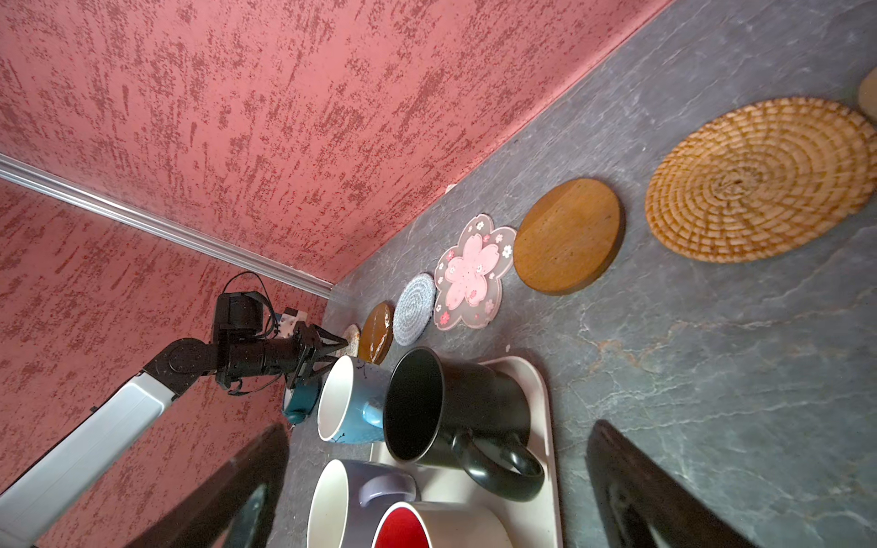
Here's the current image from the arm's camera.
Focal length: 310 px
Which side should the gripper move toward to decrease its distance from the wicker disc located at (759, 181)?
Right.
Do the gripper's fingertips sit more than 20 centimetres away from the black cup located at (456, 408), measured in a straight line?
No.
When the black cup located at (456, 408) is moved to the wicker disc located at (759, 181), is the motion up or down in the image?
Up.
